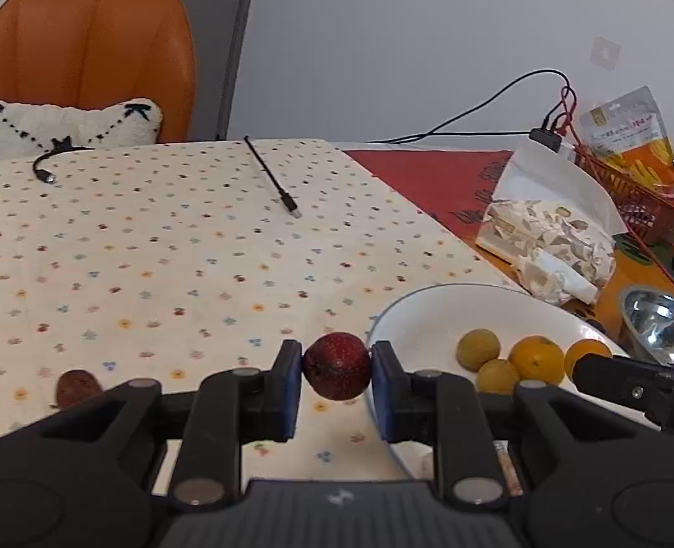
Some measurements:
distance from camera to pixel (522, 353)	27.5 cm
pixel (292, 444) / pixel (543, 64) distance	86.4 cm
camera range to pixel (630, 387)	14.9 cm
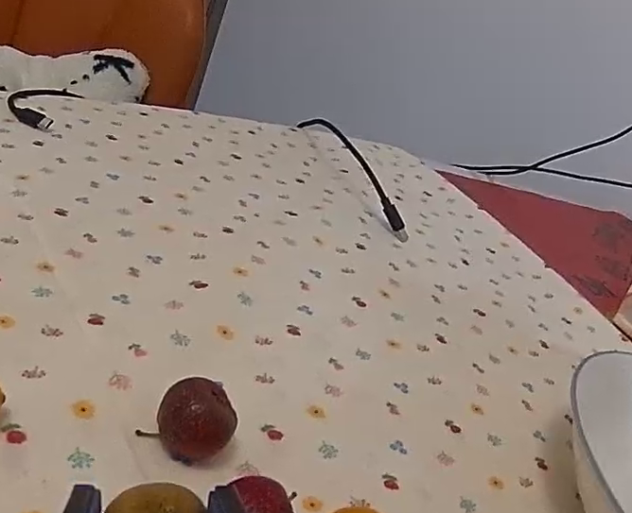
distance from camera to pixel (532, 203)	72.5 cm
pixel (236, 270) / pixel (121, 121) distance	19.2 cm
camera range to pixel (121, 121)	46.0 cm
